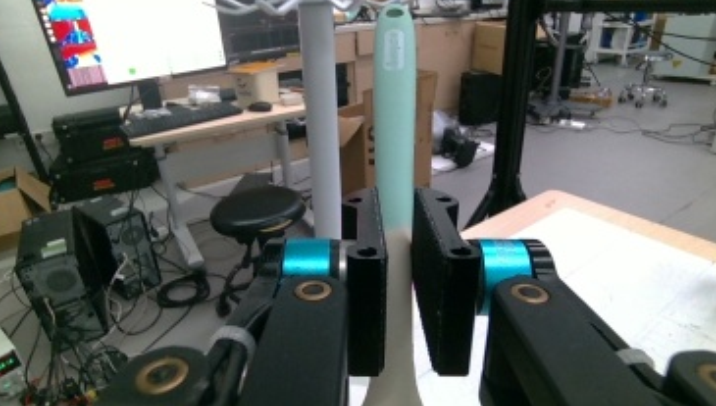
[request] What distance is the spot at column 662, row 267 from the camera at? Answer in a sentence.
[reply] Seen from the camera, the spot at column 662, row 267 lies at a depth of 0.68 m.
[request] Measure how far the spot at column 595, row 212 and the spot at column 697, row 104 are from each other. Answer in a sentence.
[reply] Measured point to point, the spot at column 595, row 212 and the spot at column 697, row 104 are 4.02 m apart.
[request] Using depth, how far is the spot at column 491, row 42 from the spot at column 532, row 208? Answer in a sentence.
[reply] The spot at column 491, row 42 and the spot at column 532, row 208 are 2.92 m apart.
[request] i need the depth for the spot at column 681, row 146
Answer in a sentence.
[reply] Measured from the camera, the spot at column 681, row 146 is 2.94 m away.
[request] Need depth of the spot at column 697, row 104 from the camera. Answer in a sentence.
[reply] Seen from the camera, the spot at column 697, row 104 lies at a depth of 3.81 m.
